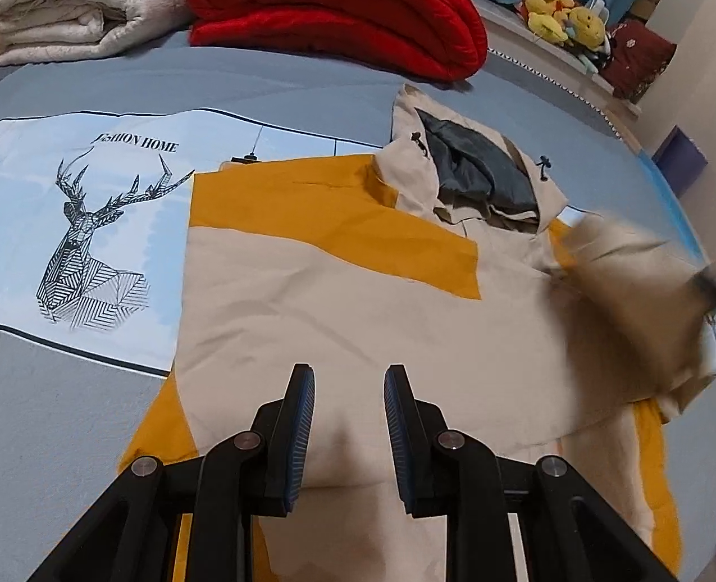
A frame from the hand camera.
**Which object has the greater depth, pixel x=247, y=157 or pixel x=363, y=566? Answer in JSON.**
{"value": "pixel x=247, y=157"}

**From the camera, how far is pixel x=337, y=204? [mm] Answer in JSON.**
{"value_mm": 298}

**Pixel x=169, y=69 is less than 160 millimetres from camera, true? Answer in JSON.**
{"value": false}

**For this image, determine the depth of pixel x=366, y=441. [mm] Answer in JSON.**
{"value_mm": 226}

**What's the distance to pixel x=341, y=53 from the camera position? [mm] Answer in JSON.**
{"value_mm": 536}

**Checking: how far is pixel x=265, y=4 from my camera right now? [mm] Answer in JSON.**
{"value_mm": 422}

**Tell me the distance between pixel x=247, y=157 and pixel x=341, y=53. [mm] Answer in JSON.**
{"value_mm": 359}

